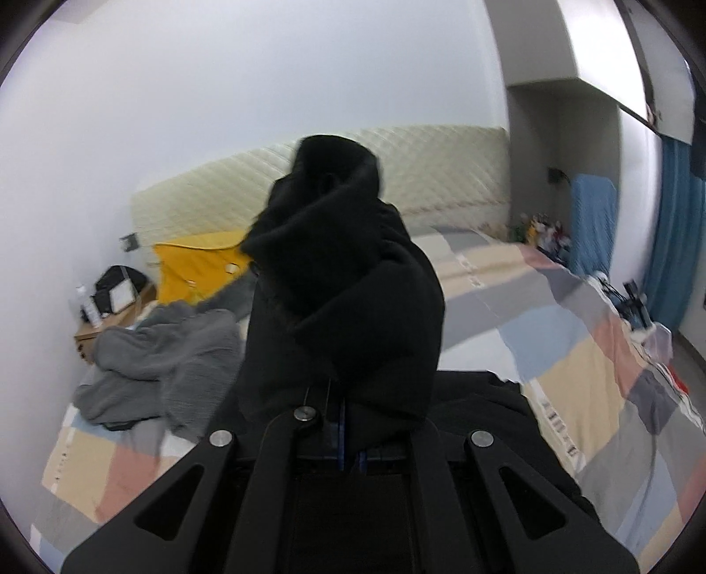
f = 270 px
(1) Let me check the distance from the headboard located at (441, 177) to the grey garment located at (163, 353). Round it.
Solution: roughly 110 centimeters
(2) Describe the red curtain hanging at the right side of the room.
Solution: The curtain is blue, not red.
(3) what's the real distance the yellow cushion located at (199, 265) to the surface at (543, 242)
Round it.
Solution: That's roughly 153 centimeters.
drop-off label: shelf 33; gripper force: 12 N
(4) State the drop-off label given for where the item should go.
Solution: The drop-off label is shelf 33.
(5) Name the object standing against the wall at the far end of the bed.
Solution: It is a pale quilted headboard.
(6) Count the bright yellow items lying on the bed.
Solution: There is one bright yellow item on the bed.
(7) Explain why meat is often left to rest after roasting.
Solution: Resting lets the juices settle back through the meat, so less runs out when it is cut.
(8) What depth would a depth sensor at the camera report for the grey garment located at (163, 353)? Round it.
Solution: Estimated at 54 centimeters.
